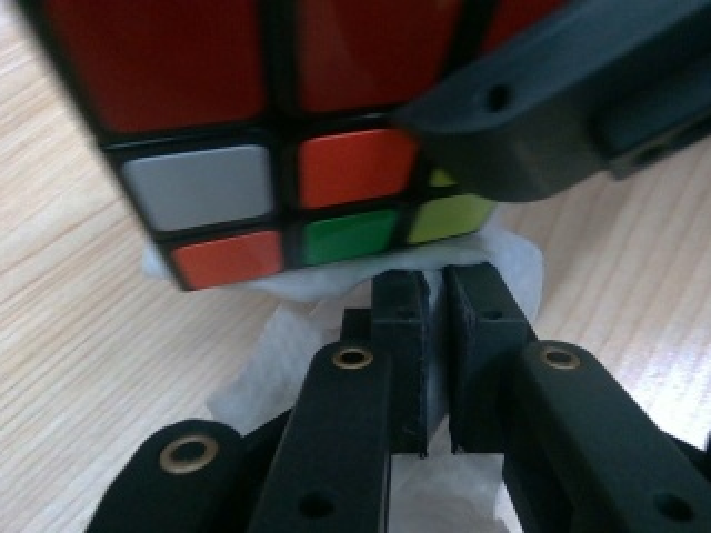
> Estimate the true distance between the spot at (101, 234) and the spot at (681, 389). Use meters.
0.157 meters.
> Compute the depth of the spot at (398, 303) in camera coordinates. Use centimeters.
7.3 centimeters.
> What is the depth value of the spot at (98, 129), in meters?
0.046 meters.
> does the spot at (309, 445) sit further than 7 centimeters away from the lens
No.
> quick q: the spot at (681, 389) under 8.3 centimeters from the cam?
No.
